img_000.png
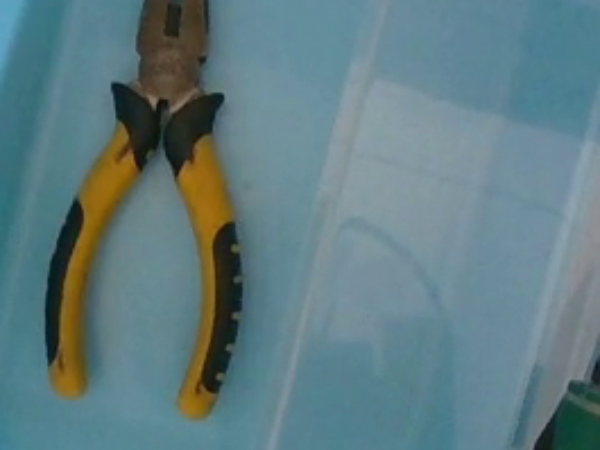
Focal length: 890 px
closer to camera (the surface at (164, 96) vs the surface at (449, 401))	surface at (449, 401)
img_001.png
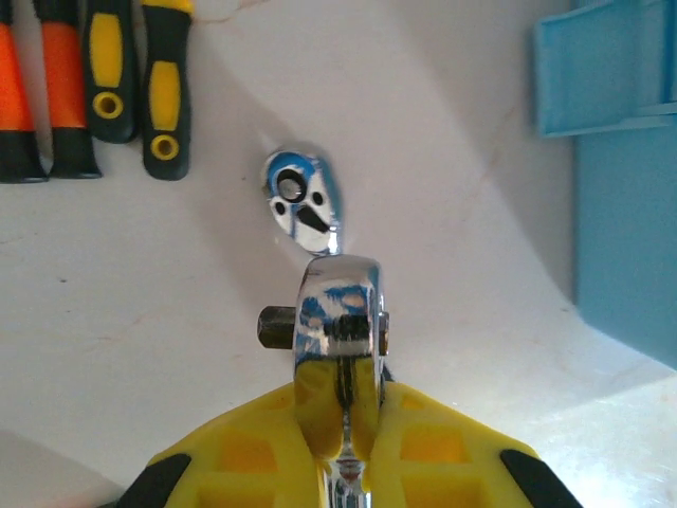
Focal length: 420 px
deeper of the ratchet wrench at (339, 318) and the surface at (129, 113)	surface at (129, 113)
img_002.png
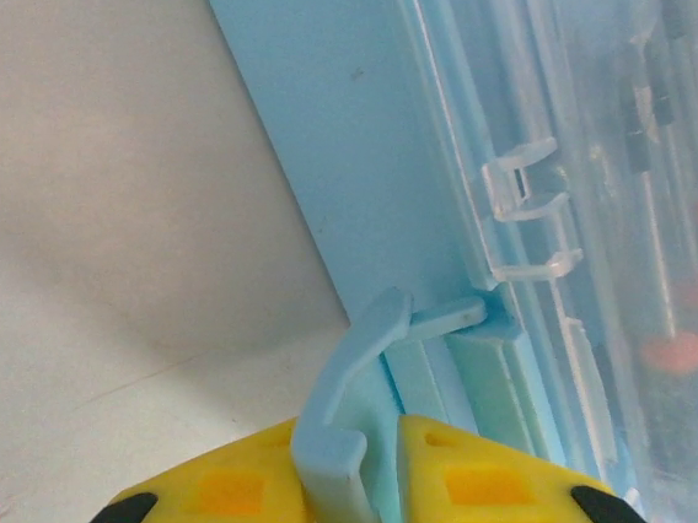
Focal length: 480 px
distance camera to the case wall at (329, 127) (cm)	10.8
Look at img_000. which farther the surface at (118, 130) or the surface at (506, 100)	surface at (118, 130)
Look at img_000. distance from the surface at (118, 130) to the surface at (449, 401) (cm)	12.7
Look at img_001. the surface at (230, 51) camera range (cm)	15.2
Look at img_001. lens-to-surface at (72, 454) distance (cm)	16.9
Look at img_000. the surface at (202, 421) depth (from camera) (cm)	27.2
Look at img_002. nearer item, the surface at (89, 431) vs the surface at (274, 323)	surface at (89, 431)
